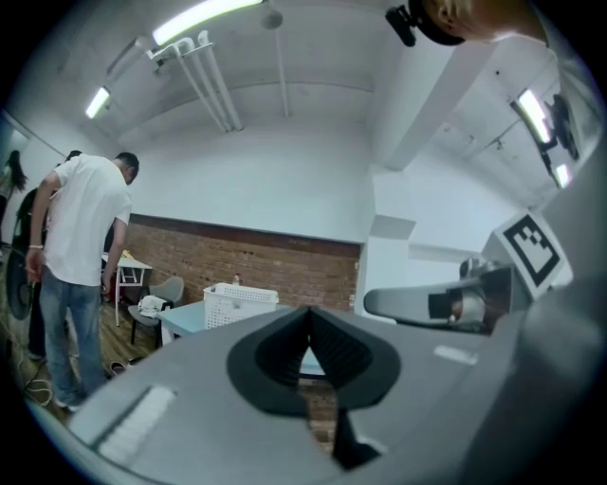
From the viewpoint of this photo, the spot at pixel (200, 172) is 1.45 m away.
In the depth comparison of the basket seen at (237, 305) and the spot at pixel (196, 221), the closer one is the basket seen at (237, 305).
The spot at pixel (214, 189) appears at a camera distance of 1.39 m.
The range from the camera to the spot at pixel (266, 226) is 1.29 m.
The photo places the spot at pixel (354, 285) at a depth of 1.30 m.
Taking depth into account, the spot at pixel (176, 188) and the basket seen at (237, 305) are 1.80 m apart.
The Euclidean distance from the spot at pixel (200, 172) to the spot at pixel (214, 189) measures 0.40 m.
